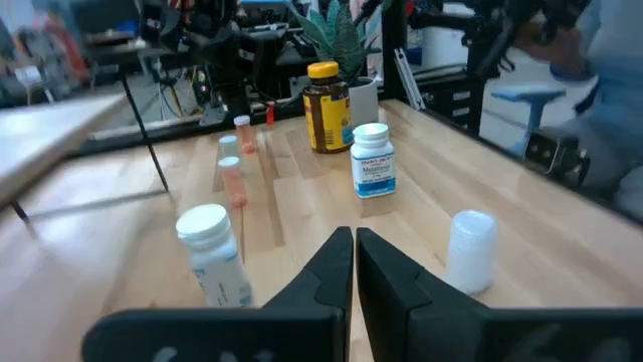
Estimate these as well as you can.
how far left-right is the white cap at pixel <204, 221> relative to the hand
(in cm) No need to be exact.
10 cm to the left
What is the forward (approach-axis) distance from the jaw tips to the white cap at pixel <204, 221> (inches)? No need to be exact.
approx. 5 in
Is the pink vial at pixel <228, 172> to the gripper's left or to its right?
left
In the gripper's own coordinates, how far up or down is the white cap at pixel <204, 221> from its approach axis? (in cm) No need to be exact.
6 cm down
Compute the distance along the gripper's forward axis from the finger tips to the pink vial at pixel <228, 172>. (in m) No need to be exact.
approx. 0.31 m
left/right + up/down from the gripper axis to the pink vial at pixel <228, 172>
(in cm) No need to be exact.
14 cm to the left; 8 cm down
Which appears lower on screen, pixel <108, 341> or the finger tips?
pixel <108, 341>
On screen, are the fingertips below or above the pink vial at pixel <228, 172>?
below
